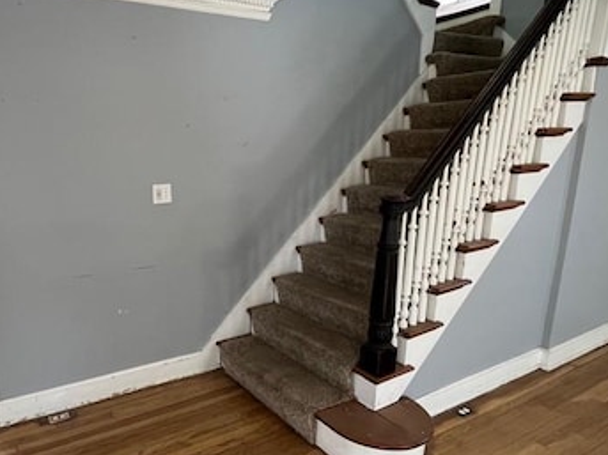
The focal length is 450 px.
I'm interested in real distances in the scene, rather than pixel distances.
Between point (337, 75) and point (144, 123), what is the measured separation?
1447mm

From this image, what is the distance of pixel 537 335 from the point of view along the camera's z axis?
3230 millimetres

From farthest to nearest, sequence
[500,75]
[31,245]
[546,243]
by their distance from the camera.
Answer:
[546,243]
[500,75]
[31,245]

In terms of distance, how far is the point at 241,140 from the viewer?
2784mm

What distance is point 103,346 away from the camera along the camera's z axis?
7.86 feet

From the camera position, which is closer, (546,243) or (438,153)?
(438,153)

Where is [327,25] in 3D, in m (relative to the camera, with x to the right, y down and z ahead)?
(0.10, -1.33, 3.09)

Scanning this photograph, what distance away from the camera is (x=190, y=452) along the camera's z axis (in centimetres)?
209

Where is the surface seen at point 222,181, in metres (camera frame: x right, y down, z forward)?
(-0.54, -0.28, 2.74)

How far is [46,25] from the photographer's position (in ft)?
6.52

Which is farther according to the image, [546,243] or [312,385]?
[546,243]

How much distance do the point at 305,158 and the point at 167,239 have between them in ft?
3.72

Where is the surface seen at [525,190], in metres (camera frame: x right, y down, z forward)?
(1.19, -0.20, 2.79)

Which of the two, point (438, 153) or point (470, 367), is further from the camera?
point (470, 367)

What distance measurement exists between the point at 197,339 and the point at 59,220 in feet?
3.83

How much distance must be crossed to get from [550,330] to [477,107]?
1681mm

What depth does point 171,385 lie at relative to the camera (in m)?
2.66

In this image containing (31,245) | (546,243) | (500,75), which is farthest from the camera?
(546,243)

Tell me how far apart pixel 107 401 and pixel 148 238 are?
3.26ft

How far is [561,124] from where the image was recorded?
2.96 metres

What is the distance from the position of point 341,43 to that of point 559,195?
1.67 m

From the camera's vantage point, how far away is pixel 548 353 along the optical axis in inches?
128

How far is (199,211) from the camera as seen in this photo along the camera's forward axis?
2670mm
